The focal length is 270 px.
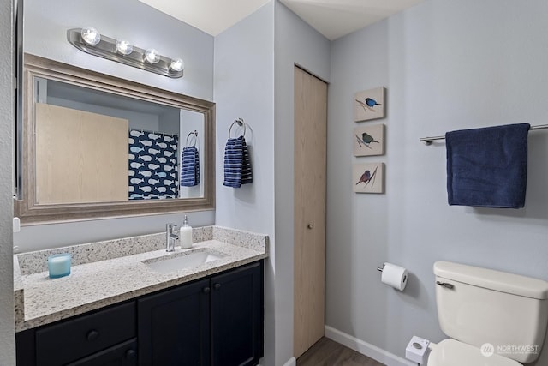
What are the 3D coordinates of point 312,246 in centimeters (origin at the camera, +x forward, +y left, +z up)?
(208, -29, -49)

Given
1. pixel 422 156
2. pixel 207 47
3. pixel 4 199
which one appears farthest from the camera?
pixel 207 47

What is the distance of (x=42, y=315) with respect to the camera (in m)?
0.94

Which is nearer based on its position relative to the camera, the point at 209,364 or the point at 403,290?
the point at 209,364

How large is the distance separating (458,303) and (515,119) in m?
1.03

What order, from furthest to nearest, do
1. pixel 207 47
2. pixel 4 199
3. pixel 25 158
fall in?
pixel 207 47
pixel 25 158
pixel 4 199

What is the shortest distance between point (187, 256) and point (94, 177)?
0.73 m

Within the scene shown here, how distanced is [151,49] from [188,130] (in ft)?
1.87

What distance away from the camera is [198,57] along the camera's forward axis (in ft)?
6.66

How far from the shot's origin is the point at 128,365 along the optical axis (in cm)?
116

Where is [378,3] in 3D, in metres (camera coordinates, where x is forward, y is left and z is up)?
(1.74, -0.67, 1.16)

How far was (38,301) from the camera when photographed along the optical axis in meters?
1.04

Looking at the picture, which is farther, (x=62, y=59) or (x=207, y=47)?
(x=207, y=47)

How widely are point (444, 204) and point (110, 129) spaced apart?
6.89 ft

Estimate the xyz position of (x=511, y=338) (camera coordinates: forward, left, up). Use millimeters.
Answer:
(1296, -1146, -747)

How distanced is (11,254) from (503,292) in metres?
1.93

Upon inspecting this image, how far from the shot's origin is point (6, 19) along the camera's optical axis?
648 millimetres

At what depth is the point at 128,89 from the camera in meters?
1.69

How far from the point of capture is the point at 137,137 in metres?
1.74

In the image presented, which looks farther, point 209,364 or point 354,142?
point 354,142

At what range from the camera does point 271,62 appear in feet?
5.62

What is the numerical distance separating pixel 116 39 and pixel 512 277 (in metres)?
2.58

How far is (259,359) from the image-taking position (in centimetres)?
179
